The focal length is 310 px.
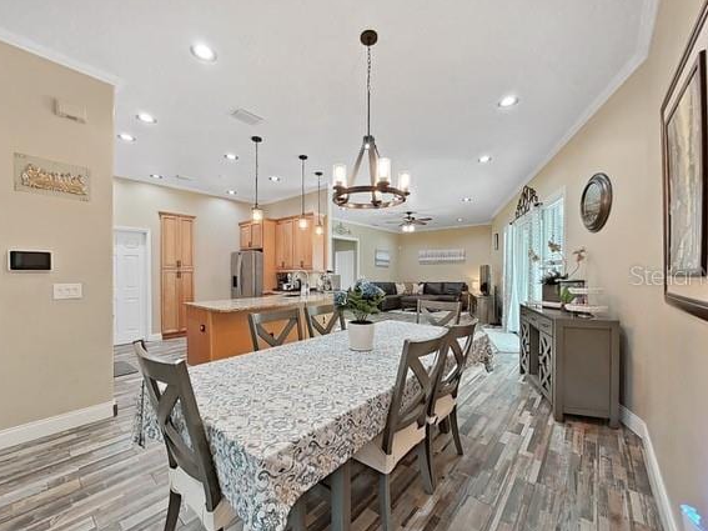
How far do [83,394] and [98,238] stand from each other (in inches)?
53.2

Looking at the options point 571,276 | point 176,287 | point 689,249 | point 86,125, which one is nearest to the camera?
point 689,249

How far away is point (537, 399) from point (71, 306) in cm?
443

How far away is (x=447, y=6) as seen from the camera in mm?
1965

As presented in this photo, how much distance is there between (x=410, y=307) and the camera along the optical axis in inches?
382

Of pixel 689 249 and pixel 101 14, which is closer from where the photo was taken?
pixel 689 249

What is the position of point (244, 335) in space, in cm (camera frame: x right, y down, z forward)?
(-138, 88, 381)

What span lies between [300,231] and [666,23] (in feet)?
16.6

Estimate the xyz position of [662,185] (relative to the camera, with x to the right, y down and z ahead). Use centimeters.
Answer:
(178, -46, 184)

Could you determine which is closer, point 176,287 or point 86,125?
point 86,125

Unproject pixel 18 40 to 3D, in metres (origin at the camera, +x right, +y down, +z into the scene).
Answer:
(-2.48, -1.65, 2.28)

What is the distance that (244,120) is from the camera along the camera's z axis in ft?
11.0

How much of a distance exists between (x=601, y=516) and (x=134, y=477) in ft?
9.08

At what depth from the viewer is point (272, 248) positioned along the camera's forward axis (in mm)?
6406

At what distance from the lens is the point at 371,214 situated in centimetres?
835

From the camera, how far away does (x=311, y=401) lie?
1319 mm

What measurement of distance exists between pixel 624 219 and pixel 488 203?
4.90 metres

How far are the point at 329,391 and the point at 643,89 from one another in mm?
3105

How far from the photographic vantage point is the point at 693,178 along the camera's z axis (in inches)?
49.3

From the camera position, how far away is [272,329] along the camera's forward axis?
4190 mm

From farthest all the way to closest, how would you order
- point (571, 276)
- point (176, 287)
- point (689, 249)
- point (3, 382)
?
point (176, 287) → point (571, 276) → point (3, 382) → point (689, 249)

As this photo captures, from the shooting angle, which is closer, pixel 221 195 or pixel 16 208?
pixel 16 208

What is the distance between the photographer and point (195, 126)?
352cm
